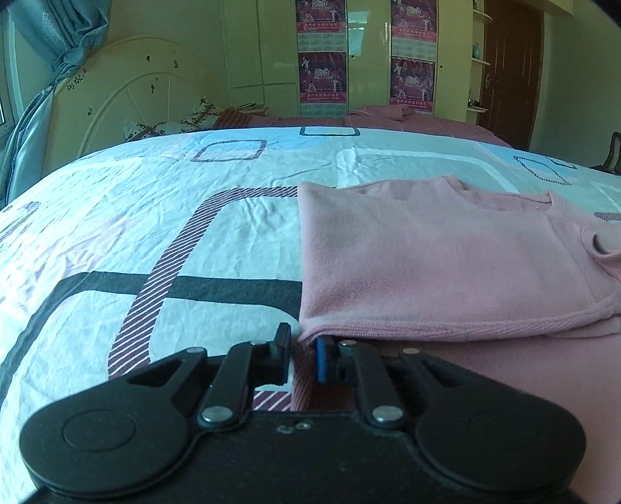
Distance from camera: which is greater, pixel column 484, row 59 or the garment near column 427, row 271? pixel column 484, row 59
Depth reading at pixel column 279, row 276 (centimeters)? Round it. 20
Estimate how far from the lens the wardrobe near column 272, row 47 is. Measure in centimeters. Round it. 183
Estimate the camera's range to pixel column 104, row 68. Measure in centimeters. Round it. 70
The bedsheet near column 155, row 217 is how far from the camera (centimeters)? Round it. 27
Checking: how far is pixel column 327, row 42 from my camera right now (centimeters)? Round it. 179
